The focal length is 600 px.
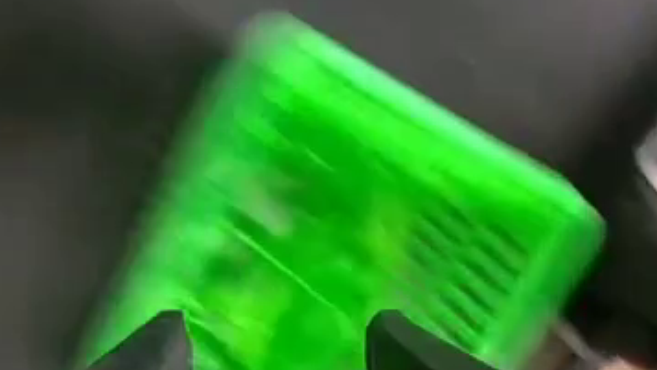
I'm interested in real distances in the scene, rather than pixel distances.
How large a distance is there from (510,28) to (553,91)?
3.3cm

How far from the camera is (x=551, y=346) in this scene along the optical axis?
27.4 cm

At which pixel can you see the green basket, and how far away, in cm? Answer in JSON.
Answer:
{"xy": [383, 280], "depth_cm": 19.4}

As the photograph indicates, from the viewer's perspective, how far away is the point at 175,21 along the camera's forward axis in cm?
17.3

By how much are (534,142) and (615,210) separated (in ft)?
0.135

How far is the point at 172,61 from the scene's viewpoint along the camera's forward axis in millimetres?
176

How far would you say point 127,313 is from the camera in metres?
0.183

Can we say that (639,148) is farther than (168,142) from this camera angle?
Yes

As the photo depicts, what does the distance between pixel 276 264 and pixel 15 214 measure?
82mm

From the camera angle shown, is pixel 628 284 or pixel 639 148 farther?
pixel 639 148

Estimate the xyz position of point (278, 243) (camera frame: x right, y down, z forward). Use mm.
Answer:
(-16, 19, 191)

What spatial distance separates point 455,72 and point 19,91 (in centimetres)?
14.5

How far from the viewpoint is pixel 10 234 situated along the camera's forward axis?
0.545 feet

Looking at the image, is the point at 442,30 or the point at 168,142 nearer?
the point at 168,142

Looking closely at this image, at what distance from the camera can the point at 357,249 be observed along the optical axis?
19.4 cm

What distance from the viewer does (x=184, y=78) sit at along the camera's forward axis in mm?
179

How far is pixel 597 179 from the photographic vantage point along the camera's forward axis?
232 mm

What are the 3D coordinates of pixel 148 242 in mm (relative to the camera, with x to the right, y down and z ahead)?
(-58, 18, 187)
